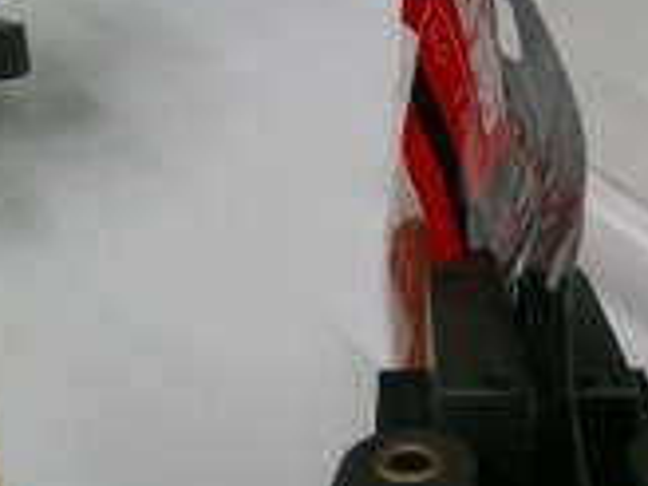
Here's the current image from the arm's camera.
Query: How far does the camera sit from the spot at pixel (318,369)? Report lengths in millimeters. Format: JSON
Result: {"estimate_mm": 257}
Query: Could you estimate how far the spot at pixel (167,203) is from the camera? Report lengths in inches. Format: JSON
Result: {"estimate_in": 13.1}
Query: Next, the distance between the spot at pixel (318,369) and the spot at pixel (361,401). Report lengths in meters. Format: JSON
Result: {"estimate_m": 0.019}
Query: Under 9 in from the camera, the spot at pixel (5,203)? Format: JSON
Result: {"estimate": false}
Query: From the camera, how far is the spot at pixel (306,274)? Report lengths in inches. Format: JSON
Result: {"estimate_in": 11.3}
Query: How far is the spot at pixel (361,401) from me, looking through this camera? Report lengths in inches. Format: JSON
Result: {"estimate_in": 9.6}
